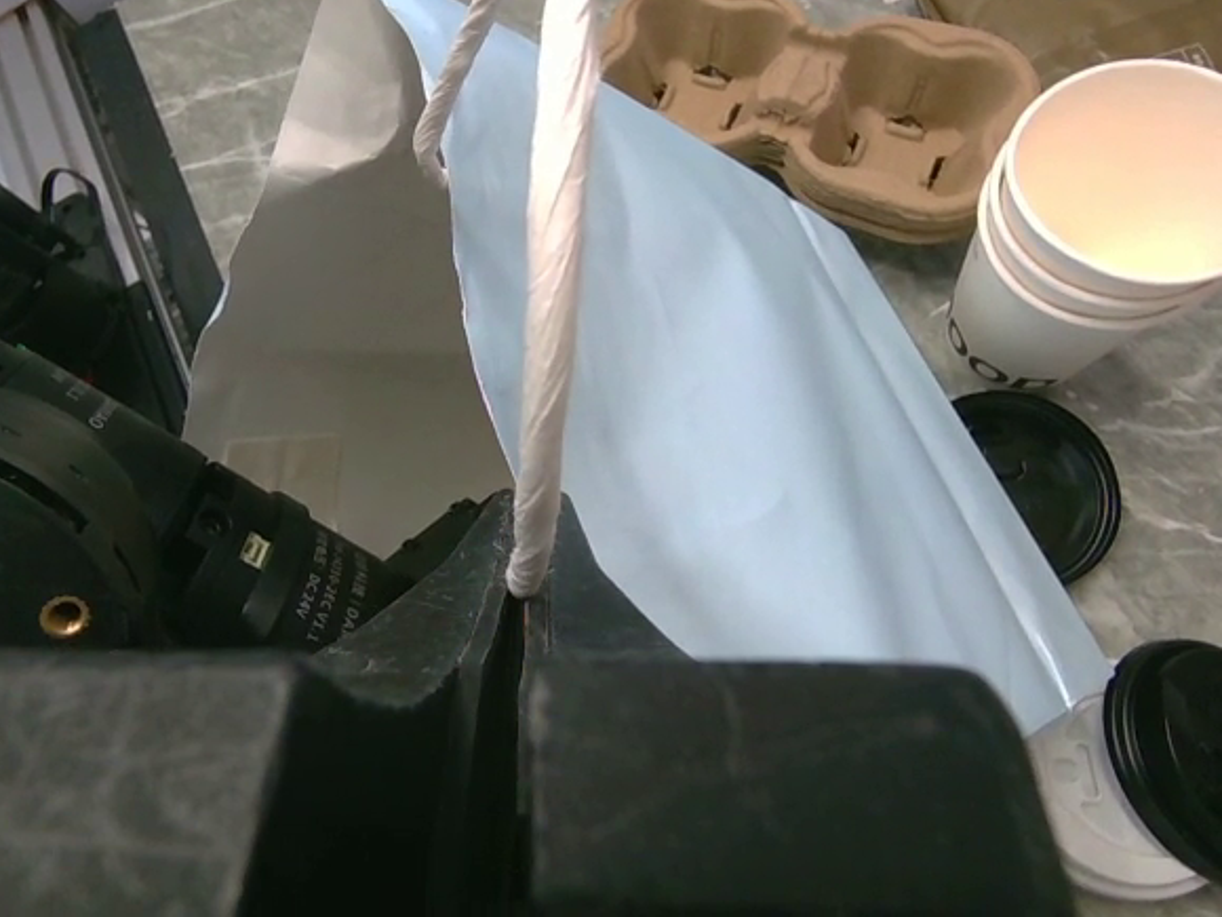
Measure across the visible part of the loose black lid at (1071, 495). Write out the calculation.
True span ~ 8.2 cm
Edge pixels: (1007, 390), (1107, 554)
Span in pixels = sqrt((1107 - 1007)**2 + (554 - 390)**2) = 192 px
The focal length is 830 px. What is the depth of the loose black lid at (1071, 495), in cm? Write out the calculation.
Distance from the camera = focal length * true span / span in pixels = 830 * 8.2 / 192 = 35.4 cm
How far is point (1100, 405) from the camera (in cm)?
39.1
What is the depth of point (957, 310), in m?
0.376
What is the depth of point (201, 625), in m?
0.151
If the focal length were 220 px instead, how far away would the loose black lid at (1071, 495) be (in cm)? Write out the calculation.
Distance from the camera = focal length * true span / span in pixels = 220 * 8.2 / 192 = 9.4 cm
